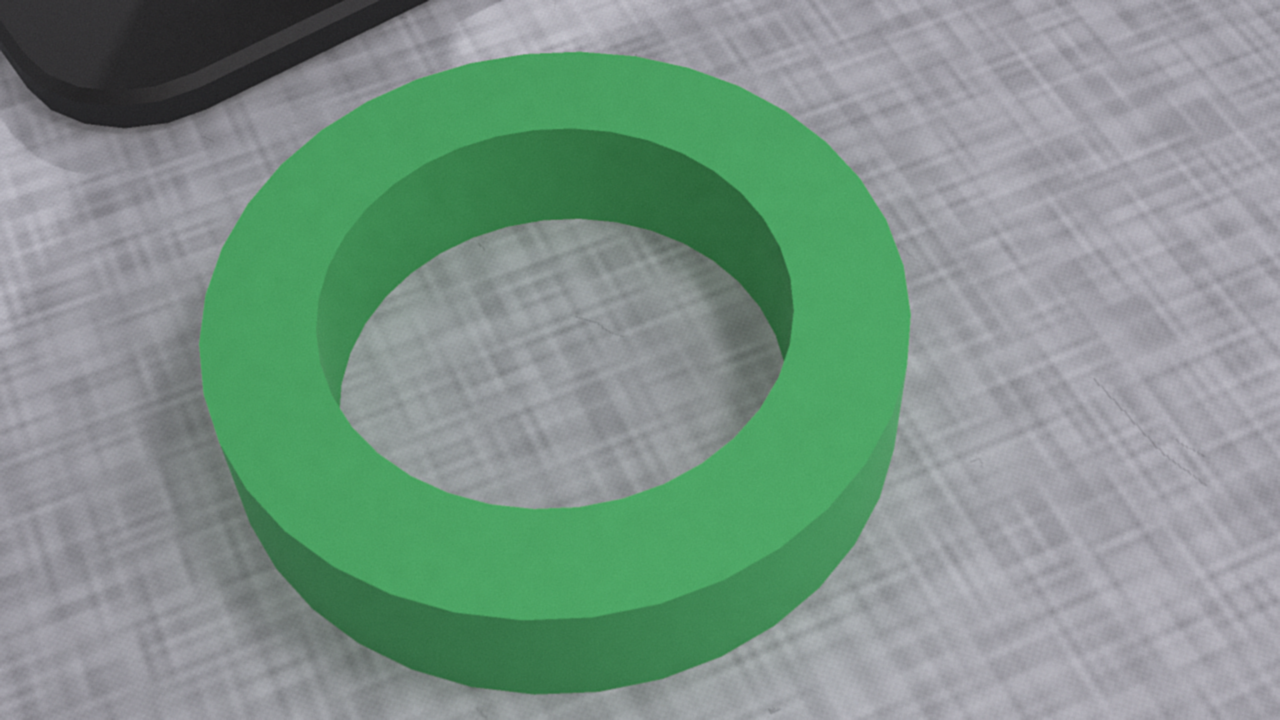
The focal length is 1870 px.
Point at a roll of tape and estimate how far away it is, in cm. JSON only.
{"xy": [567, 566], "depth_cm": 27.0}
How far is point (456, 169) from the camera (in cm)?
32.1
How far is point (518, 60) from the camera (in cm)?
33.0
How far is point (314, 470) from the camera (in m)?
0.280
